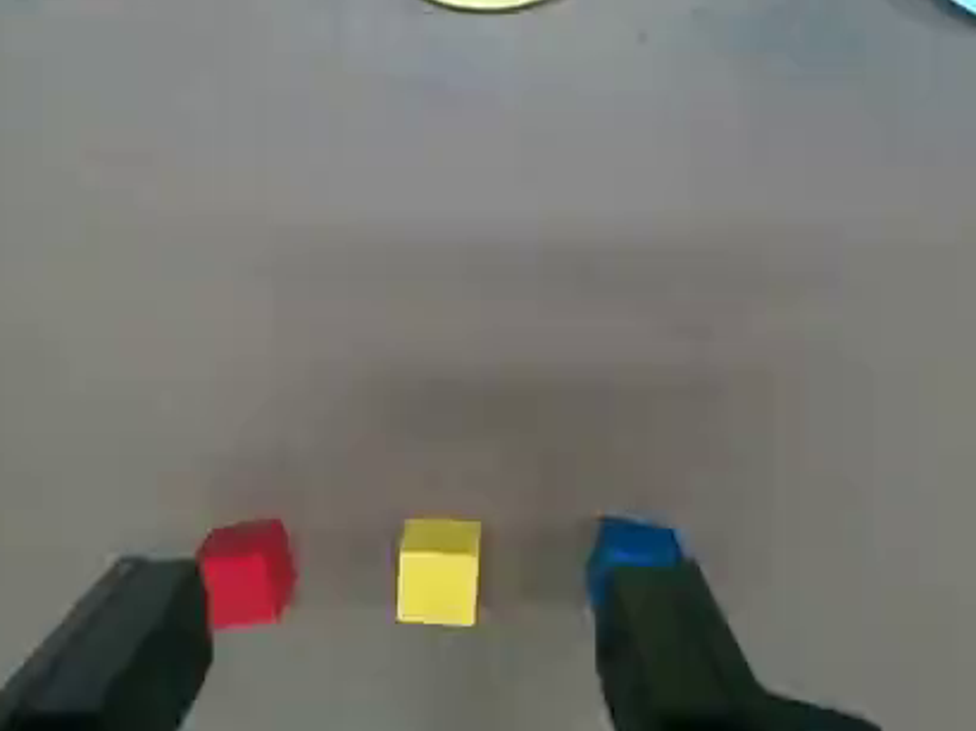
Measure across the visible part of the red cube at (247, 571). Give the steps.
Actual size ≈ 6.7 cm
Endpoints: (239, 522), (256, 625)
Size in the image = √((256 − 239)² + (625 − 522)²) = 104 px
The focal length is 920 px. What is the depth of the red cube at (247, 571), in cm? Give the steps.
Depth = focal length × actual size ÷ size in the image = 920 × 6.7 ÷ 104 = 59.3 cm
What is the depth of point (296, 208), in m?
0.573
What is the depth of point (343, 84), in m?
0.555
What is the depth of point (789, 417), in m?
0.589
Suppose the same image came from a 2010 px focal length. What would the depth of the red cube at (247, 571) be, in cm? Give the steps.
Depth = focal length × actual size ÷ size in the image = 2010 × 6.7 ÷ 104 = 129.5 cm
